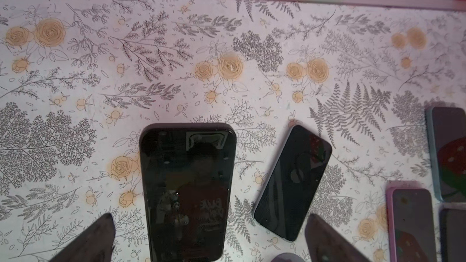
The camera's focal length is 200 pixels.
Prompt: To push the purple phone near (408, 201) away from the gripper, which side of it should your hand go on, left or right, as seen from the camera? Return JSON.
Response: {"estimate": "left"}

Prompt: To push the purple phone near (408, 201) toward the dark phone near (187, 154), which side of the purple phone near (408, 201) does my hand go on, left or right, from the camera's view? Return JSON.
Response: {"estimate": "right"}

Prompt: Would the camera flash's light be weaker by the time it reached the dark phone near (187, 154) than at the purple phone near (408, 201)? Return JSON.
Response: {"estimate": "no"}

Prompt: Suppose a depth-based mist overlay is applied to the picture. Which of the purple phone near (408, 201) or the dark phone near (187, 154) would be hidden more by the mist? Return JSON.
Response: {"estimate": "the purple phone"}

